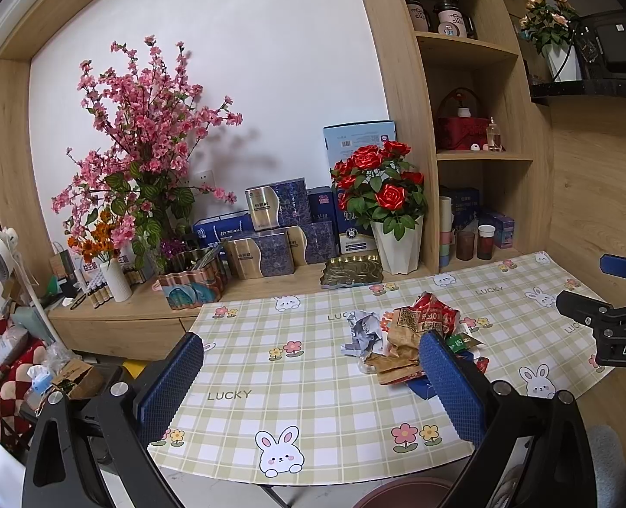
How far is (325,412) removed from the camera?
400mm

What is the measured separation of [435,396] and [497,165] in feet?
3.102

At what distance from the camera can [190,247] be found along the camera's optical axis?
104.0 centimetres

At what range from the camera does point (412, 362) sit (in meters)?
0.381

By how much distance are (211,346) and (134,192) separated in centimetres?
71.0

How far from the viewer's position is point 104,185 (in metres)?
0.748

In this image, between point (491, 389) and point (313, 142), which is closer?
point (491, 389)

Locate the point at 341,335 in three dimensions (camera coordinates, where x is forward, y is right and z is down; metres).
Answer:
(0.588, 0.065, 0.187)

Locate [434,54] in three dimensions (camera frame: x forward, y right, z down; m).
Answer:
(0.666, 0.429, -0.697)

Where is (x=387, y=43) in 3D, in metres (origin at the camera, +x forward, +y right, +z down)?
(0.696, 0.266, -0.745)

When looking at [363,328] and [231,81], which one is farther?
[231,81]

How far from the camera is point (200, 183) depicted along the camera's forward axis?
1.067 m

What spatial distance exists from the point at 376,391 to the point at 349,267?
0.568m

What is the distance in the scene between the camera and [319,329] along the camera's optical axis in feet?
2.036

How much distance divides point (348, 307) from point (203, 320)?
419mm

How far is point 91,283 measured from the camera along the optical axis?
0.968 meters

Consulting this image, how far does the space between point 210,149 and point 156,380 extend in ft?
3.694

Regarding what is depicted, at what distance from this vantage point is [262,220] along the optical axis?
0.948 metres

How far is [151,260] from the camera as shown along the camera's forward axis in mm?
1170

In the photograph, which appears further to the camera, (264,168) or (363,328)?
(264,168)

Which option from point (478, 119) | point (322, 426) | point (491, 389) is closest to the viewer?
point (491, 389)

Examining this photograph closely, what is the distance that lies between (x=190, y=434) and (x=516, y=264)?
100.5 cm

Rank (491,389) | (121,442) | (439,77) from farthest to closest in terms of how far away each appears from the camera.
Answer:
(439,77) > (491,389) > (121,442)
